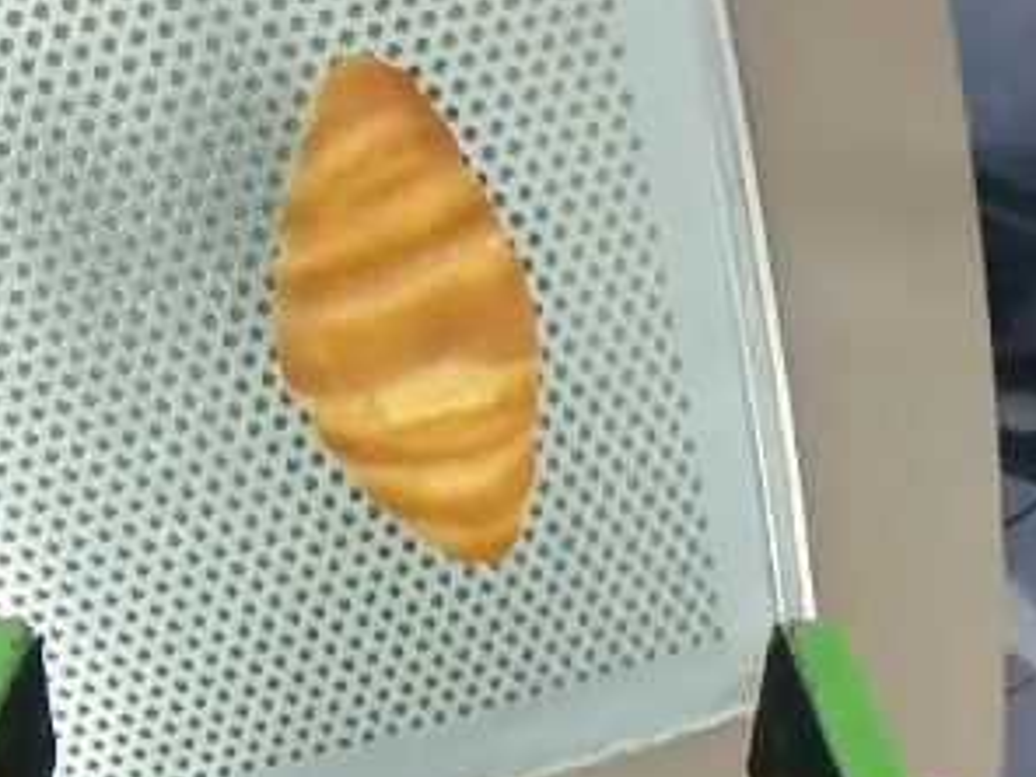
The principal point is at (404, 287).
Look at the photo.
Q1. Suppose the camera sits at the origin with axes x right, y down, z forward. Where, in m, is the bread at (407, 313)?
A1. (0.000, 0.006, 0.323)

